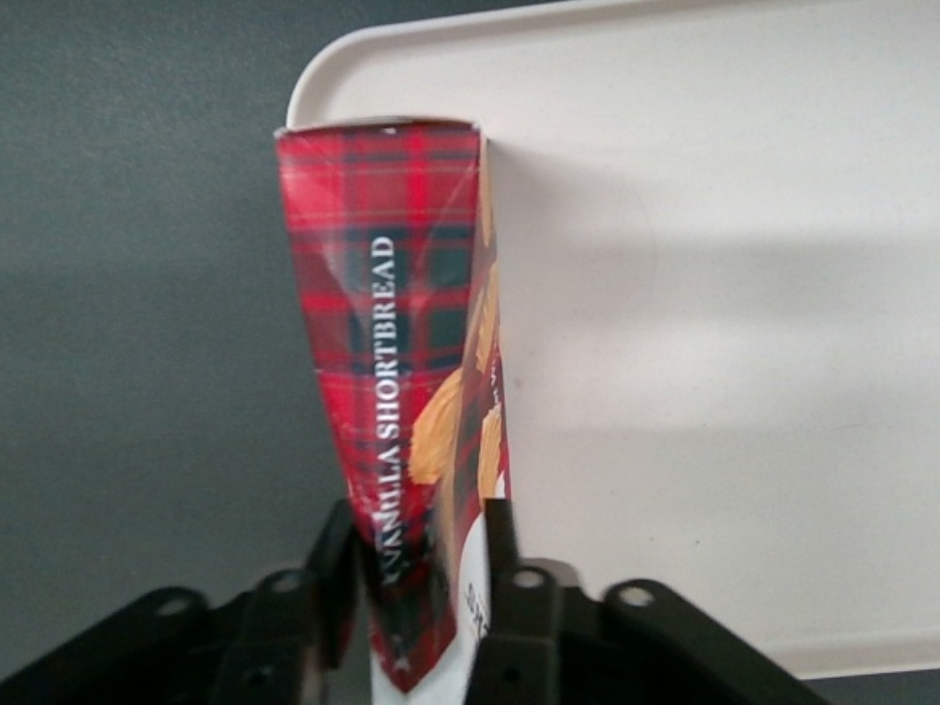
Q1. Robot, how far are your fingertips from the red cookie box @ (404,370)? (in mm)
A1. 62 millimeters.

